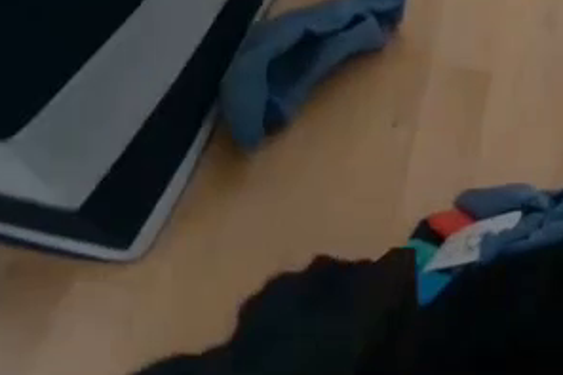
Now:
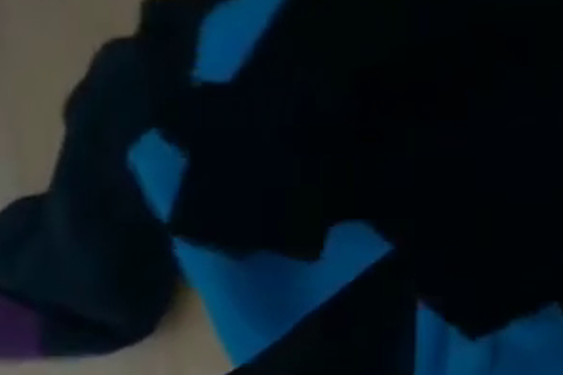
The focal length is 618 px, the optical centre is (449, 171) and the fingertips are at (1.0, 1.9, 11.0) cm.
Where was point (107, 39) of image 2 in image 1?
[281, 269]
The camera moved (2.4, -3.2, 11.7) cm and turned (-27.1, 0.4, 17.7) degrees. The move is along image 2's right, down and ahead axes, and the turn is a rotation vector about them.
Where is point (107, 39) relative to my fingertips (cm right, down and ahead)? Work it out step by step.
Match in image 1: (281, 269)
Lens distortion: small
Corrected for the turn = (281, 269) rotated by (27.1, -0.4, -17.7) degrees = (266, 24)
Shift in x = 266 - 107 = 159 px
Pixels from centre = 266 - 449 = -183 px
Depth = (focal length * move right - pixels from centre * move ahead) / shift = (618 * 2.4 - (-183) * 11.7) / 159 = (1483.2 - (-2141.1)) / 159 = 3624.3 / 159 = 22.8 cm
Right of the camera ~ -12.8 cm
Down from the camera ~ -4.9 cm
Offset = (right, down, depth) - fingertips = (-12.8, -4.9, 22.8) - (1.0, 1.9, 11.0) = (-13.8, -6.8, 11.8) cm
Is that point where the fingertips would close? no
